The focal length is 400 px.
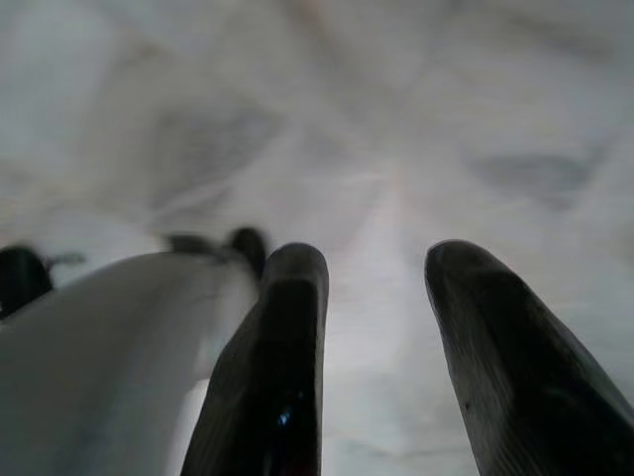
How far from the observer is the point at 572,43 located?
71.7cm

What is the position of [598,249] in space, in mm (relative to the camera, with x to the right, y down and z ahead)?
(518, 29, 736)

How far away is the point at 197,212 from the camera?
2.007ft

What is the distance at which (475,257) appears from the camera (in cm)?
8.8

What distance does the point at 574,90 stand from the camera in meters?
0.733

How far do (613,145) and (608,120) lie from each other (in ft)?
0.151

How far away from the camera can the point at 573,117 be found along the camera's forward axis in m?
0.733

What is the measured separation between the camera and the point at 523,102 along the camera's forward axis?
71.8cm

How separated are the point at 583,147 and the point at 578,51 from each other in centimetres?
17.0

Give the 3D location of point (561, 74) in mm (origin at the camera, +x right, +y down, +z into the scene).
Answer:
(445, -289, 729)

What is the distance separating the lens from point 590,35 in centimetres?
71.8

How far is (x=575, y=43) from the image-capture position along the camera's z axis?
71.7 centimetres

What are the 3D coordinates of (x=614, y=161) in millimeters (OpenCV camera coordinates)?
(546, -133, 735)

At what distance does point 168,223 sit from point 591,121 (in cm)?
76.5

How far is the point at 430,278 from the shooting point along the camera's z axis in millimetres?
100
